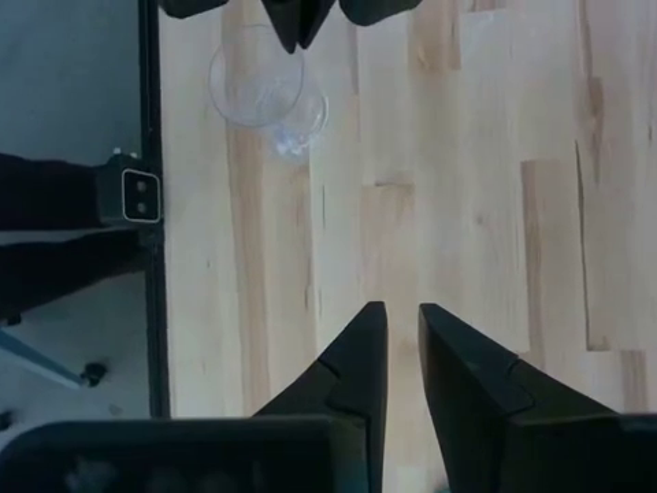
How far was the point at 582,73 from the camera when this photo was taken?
0.339 metres

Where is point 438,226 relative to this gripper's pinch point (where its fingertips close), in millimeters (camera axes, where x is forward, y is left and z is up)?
(257, -72, 35)

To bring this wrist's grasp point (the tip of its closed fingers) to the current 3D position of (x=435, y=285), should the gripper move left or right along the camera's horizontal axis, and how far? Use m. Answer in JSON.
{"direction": "right", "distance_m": 0.069}

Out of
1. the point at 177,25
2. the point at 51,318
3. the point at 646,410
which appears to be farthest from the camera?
the point at 51,318

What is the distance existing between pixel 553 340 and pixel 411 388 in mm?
122

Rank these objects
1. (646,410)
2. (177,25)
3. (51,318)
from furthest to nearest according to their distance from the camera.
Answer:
1. (51,318)
2. (177,25)
3. (646,410)

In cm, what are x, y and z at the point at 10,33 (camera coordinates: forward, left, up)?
(144.2, 96.7, 65.1)

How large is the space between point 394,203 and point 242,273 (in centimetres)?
14.8

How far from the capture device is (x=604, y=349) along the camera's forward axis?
0.331m

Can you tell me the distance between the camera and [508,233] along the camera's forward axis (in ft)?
1.152

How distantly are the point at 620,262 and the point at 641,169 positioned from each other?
0.075 m

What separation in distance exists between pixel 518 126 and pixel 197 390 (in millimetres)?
360

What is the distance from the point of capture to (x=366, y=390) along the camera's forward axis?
2.51 inches

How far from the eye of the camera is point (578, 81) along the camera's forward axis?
0.340 meters

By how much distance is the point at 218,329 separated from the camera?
407 millimetres

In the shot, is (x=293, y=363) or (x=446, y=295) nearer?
(x=446, y=295)

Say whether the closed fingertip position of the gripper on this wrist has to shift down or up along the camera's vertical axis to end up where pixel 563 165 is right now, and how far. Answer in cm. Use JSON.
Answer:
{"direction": "up", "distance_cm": 8.4}

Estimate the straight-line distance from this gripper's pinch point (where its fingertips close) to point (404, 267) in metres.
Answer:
0.266

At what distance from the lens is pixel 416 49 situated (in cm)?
37.1

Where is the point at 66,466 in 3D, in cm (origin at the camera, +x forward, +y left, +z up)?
(3.6, 2.0, -1.7)

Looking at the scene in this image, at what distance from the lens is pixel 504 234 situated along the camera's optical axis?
0.352 m

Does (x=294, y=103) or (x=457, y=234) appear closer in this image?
(x=457, y=234)

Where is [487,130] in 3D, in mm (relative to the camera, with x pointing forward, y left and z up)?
(356, -132, 96)

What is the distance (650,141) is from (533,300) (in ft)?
0.511

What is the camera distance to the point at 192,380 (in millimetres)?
412

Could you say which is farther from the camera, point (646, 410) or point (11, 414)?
point (11, 414)

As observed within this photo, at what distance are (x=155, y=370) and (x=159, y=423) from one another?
0.420 m
